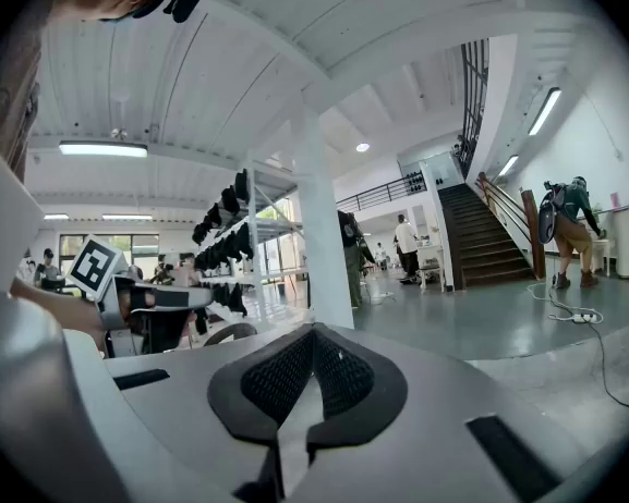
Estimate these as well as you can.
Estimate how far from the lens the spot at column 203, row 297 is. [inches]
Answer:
6.9 in
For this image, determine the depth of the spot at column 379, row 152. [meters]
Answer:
6.084 m
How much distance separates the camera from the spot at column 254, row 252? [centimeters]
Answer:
100.5 cm
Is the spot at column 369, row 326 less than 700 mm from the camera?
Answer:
no
